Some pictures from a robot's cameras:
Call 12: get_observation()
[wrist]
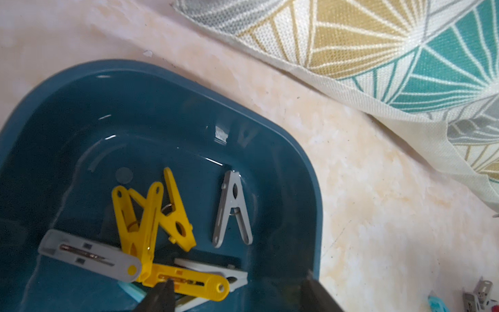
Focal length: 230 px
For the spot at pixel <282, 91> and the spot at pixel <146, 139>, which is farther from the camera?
The spot at pixel <282, 91>.
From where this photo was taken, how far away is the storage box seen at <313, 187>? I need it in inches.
6.0 inches.
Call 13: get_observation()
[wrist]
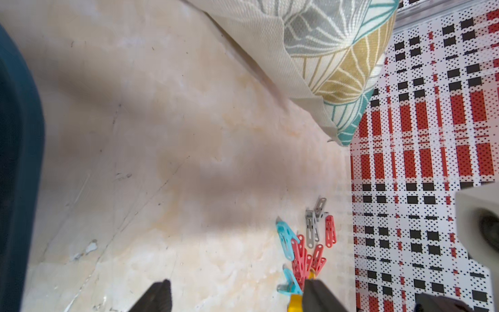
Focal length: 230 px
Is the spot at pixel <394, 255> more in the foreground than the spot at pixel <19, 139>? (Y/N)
N.
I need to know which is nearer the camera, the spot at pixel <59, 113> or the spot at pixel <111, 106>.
The spot at pixel <59, 113>.
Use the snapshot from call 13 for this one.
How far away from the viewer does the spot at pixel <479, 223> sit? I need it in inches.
4.2 inches.
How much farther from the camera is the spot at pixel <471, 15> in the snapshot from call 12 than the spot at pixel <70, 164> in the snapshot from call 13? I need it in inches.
0.8 inches.
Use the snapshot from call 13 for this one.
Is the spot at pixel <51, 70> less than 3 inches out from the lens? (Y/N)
N.
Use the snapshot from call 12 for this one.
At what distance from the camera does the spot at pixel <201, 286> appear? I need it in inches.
5.4 inches.
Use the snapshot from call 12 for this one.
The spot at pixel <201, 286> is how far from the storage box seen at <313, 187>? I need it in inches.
3.6 inches.
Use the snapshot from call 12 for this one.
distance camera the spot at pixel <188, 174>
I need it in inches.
6.8 inches.
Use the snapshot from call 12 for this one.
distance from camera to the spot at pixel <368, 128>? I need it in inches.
12.2 inches.
